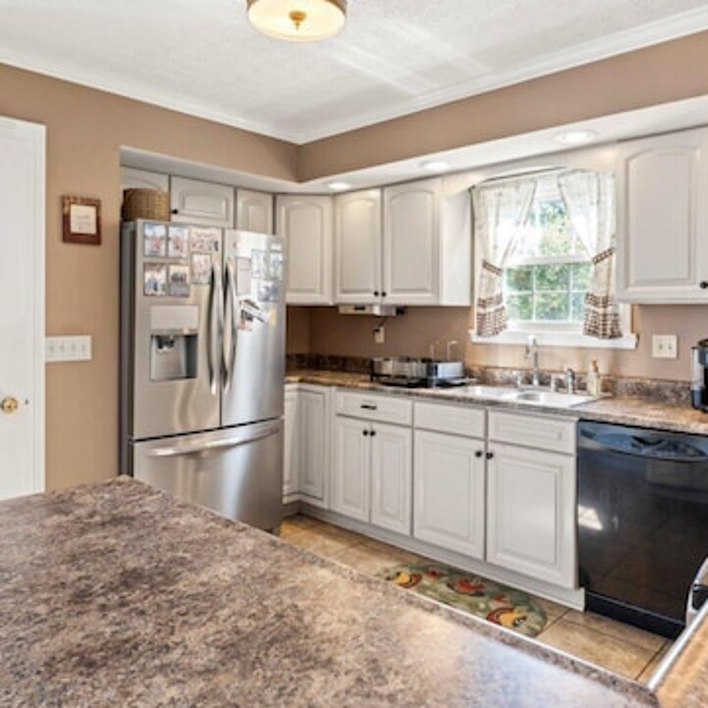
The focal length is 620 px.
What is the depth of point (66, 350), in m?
2.88
